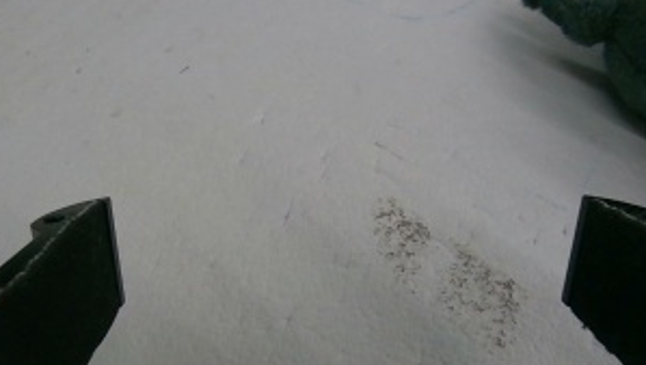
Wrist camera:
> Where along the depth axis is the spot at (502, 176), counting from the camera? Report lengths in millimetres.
161 mm.
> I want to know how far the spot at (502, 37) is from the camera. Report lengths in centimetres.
19.9 cm.
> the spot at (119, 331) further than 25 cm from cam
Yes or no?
No.
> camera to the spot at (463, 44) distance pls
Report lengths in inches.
7.7 in.
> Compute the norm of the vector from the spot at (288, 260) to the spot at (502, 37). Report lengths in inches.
5.2 in.
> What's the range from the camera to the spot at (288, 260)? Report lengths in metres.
0.141 m.
